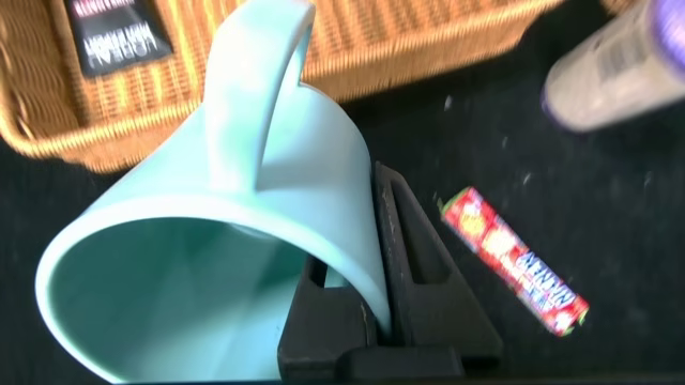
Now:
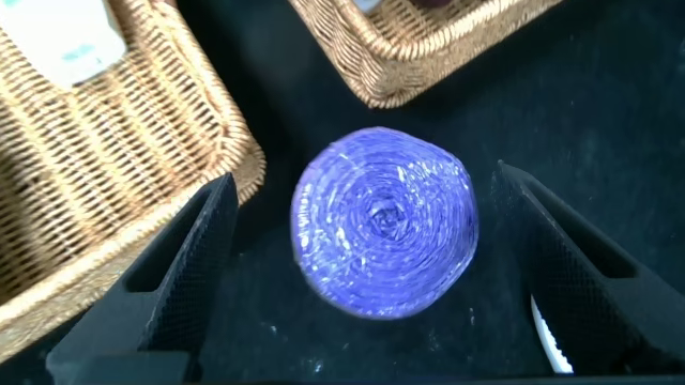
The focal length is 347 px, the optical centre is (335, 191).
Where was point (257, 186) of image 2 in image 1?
[515, 43]
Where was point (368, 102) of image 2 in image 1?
[613, 6]
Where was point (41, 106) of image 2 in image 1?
out of view
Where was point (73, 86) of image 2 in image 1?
out of view
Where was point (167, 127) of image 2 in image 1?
out of view
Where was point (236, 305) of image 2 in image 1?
[481, 118]
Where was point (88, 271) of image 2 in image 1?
[455, 34]
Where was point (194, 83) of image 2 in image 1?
out of view
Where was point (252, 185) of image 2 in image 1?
[516, 39]
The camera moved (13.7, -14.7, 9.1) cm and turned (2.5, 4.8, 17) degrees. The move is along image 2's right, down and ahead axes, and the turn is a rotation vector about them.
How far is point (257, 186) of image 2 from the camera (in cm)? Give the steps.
Match in image 1: (515, 43)
Lens distortion: small
Without the rotation = (515, 43) rotated by (-2.5, -4.8, -17) degrees = (431, 26)
Disparity in x = 431 - 257 = 174 px
Pixels from centre = 431 - 335 = 96 px
Depth = (focal length * move right - pixels from centre * move ahead) / disparity = (347 * 13.7 - 96 * 9.1) / 174 = (4753.9 - 873.6) / 174 = 3880.3 / 174 = 22.3 cm
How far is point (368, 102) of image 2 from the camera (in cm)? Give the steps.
Match in image 1: (613, 6)
Lens distortion: small
Without the rotation = (613, 6) rotated by (-2.5, -4.8, -17) degrees = (505, -29)
Disparity in x = 505 - 368 = 137 px
Pixels from centre = 505 - 335 = 170 px
Depth = (focal length * move right - pixels from centre * move ahead) / disparity = (347 * 13.7 - 170 * 9.1) / 137 = (4753.9 - 1547) / 137 = 3206.9 / 137 = 23.4 cm
